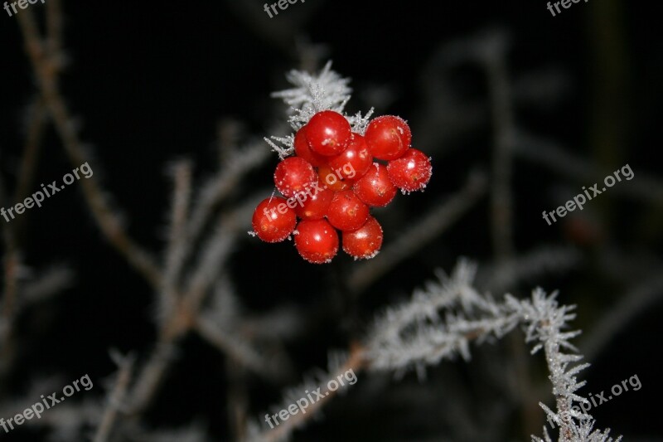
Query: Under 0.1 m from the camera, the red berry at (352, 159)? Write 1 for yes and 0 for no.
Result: 0
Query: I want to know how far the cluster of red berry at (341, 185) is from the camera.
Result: ~0.185 m
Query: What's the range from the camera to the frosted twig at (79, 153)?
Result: ~0.251 m
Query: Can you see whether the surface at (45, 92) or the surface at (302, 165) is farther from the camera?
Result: the surface at (45, 92)
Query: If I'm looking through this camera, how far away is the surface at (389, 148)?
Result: ~0.179 m
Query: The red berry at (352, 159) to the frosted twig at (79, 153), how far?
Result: ~0.101 m
